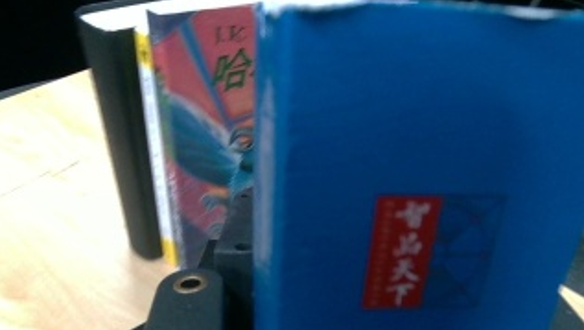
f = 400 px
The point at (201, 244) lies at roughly 291 mm from the camera.
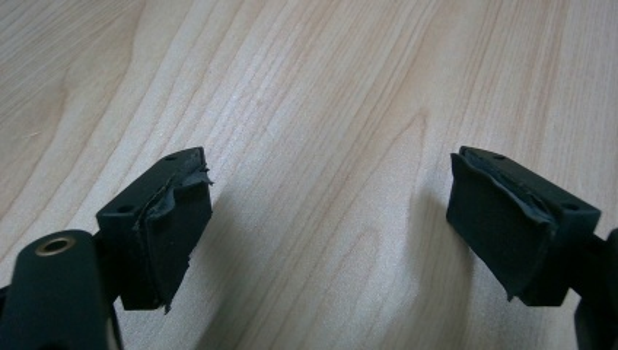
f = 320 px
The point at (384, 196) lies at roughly 104 mm from the camera.
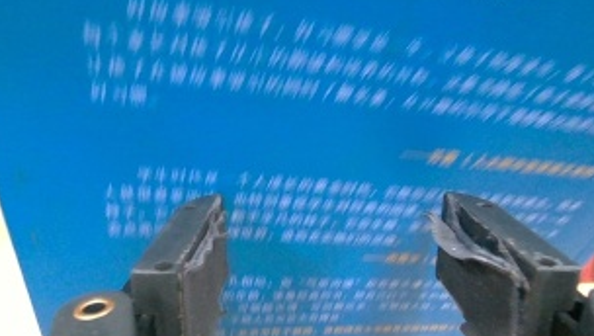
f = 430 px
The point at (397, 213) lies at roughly 127 mm from the camera.
